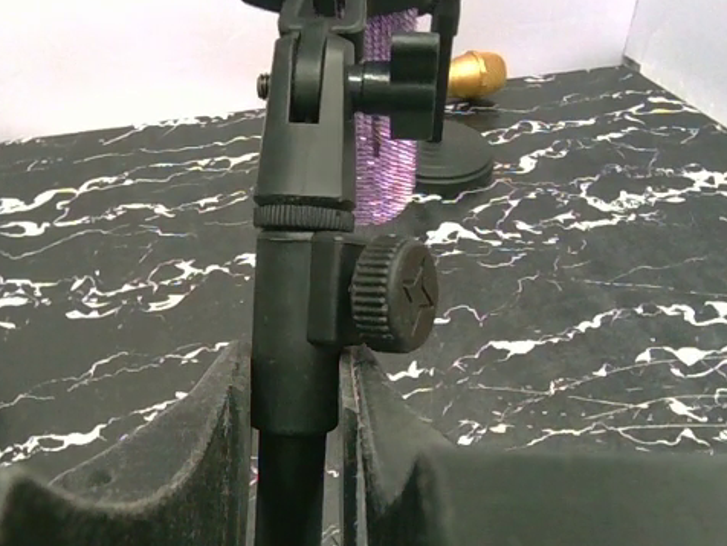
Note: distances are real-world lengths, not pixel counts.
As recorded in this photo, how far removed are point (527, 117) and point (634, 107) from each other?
4.79 inches

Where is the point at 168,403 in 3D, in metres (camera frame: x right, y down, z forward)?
(-0.113, 0.075, 0.379)

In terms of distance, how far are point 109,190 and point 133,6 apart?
18.7 cm

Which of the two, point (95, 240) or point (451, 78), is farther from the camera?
point (451, 78)

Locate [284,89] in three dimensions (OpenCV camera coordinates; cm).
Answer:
(-1.7, -3.8, 13.8)

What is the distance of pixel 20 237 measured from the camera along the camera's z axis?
499 millimetres

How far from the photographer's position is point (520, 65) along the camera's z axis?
2.613ft

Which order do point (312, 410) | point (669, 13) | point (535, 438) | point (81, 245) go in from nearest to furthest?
point (312, 410), point (535, 438), point (81, 245), point (669, 13)

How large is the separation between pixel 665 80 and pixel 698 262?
0.356m

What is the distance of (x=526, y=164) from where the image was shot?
0.607 m

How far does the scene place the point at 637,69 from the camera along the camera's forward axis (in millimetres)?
822

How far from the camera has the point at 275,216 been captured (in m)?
0.129

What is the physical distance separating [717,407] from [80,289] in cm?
41.4

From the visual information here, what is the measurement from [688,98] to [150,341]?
0.627 meters

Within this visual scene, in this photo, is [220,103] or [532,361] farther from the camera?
[220,103]

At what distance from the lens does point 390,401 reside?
0.344 feet

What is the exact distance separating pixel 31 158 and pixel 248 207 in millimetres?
223

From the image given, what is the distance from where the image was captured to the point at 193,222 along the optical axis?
1.706 ft

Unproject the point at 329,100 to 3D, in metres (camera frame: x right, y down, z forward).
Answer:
(-0.007, -0.036, 0.140)

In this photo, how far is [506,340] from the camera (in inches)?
16.92

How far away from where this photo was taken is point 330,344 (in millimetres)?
125

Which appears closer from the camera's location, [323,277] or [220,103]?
[323,277]

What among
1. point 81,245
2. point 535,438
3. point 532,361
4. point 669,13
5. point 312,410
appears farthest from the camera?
point 669,13
